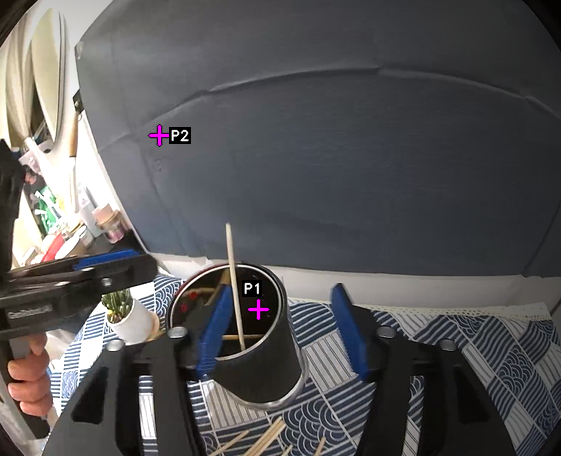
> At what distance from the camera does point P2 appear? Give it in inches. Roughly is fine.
12 inches
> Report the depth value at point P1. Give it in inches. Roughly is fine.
9 inches
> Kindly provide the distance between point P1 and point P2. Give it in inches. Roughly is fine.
12 inches
